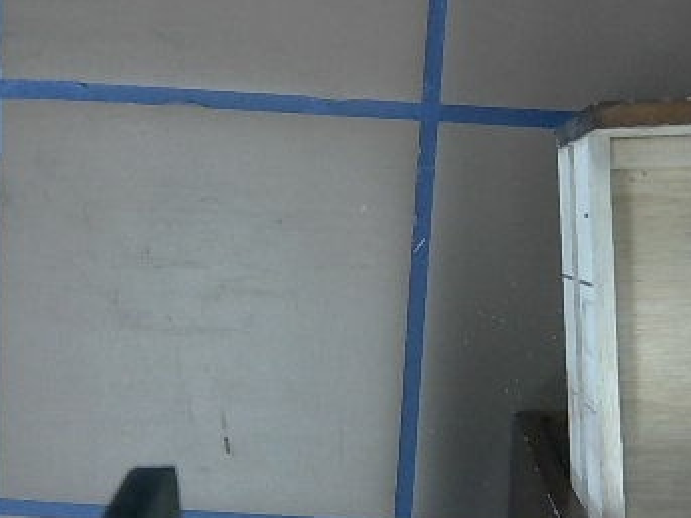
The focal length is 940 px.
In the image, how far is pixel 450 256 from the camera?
516mm

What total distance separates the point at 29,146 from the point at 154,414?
0.534 feet

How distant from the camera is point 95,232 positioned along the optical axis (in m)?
0.526

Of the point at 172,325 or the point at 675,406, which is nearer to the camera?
the point at 675,406

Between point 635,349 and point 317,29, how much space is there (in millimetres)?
241

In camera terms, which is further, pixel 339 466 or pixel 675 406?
pixel 339 466

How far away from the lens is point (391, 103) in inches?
20.00

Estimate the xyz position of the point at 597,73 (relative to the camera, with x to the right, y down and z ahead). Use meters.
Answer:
(0.135, -0.100, 0.500)

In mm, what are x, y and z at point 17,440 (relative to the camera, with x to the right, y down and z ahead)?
(-185, 102, 542)

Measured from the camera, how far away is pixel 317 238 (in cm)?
51.9

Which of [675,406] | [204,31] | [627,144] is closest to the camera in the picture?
[627,144]

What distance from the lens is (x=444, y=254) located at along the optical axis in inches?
20.31

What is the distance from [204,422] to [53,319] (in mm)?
101

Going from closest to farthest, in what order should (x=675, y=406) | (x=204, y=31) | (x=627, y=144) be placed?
(x=627, y=144) → (x=675, y=406) → (x=204, y=31)

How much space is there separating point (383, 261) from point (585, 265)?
0.563 ft

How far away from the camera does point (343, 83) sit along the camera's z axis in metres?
0.508

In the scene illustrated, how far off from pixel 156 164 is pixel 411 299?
15.8cm

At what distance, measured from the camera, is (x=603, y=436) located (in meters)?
0.360

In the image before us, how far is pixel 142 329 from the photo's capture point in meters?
0.531

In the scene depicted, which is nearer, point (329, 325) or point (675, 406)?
point (675, 406)

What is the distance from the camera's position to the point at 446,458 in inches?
20.84

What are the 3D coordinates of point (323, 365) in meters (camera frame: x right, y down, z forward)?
(-0.012, 0.059, 0.527)

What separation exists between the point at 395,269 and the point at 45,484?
9.20 inches
